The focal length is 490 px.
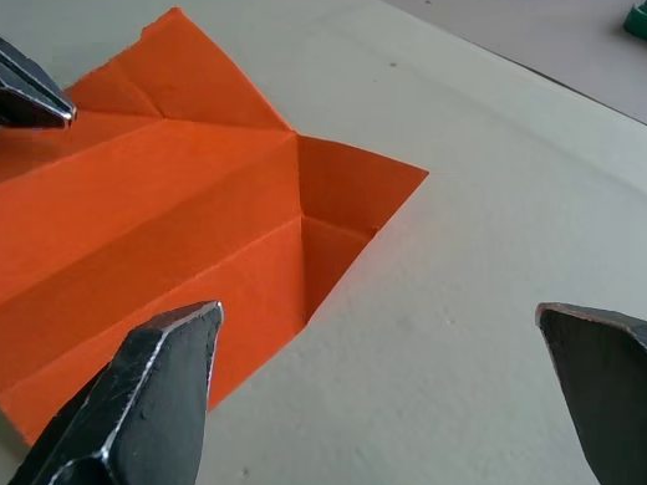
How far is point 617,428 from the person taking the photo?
74 mm

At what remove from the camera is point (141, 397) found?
0.067 m

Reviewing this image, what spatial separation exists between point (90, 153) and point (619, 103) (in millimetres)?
247

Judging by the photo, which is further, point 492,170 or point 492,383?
point 492,170

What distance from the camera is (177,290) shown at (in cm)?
16.7

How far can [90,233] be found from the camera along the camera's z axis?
0.179 meters

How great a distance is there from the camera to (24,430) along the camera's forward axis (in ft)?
0.433

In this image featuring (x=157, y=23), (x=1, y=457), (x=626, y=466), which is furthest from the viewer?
(x=157, y=23)

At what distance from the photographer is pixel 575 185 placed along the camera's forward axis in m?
0.197

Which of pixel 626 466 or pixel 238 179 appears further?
pixel 238 179

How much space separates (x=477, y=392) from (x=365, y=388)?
0.108 ft

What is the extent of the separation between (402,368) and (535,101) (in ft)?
0.543

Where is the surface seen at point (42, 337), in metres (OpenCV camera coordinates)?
(-0.086, 0.029, 0.153)

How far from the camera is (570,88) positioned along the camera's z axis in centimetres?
24.6

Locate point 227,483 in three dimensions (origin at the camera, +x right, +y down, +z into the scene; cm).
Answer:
(-2.4, 6.1, 12.1)

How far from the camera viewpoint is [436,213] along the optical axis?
0.606 ft

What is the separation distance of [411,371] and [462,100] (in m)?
0.147

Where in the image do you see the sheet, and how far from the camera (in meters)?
(176, 210), 0.188 meters
